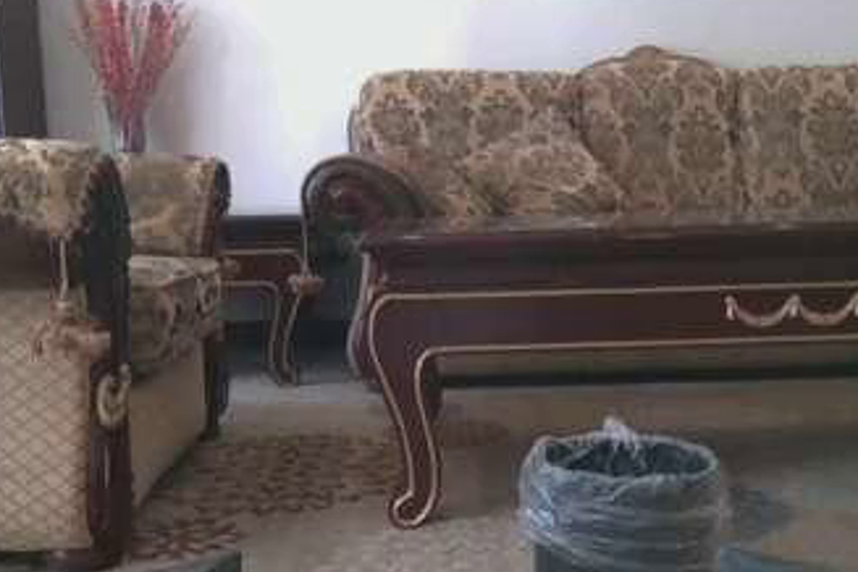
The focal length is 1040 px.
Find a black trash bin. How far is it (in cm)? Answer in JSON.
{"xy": [620, 505], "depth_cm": 114.7}
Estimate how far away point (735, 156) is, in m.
3.474
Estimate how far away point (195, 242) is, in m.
2.264
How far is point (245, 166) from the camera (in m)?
3.747
